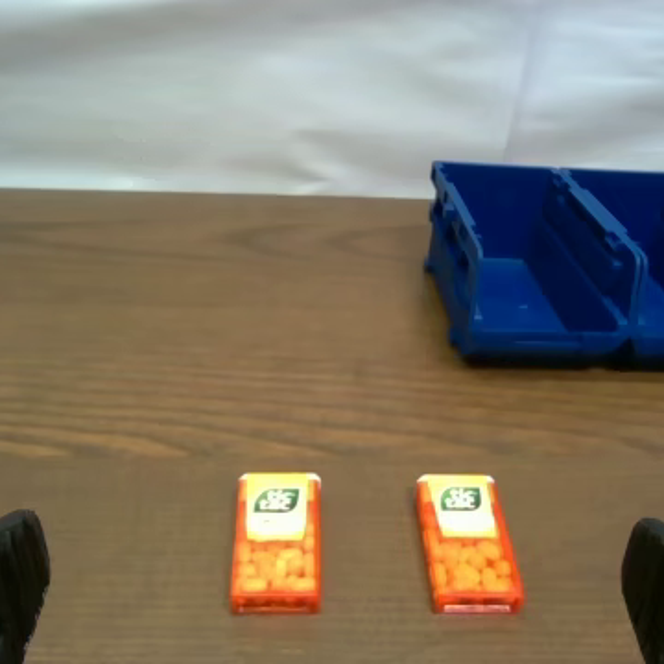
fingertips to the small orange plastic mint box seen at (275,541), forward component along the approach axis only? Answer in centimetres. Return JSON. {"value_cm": 11.7}
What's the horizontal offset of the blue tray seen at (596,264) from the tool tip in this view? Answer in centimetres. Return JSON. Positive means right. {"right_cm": 15.9}
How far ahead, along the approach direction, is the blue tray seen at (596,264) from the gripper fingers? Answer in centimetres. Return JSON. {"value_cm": 30.8}
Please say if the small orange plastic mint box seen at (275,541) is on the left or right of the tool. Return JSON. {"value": "left"}
